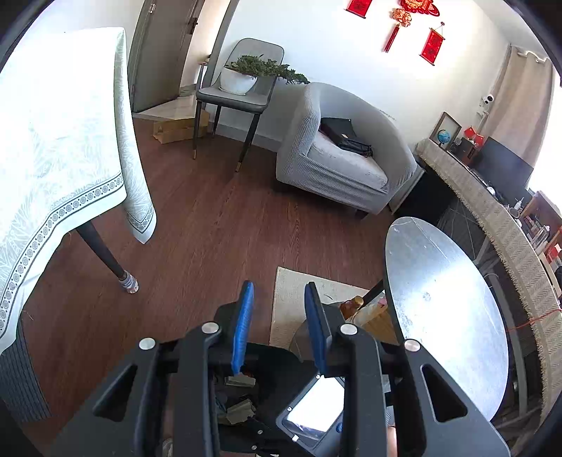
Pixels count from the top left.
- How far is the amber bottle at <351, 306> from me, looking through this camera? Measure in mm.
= 570
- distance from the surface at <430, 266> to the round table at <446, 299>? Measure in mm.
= 71
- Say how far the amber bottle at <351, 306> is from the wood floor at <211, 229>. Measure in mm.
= 645
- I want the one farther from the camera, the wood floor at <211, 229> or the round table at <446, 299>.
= wood floor
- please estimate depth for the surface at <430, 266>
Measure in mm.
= 319
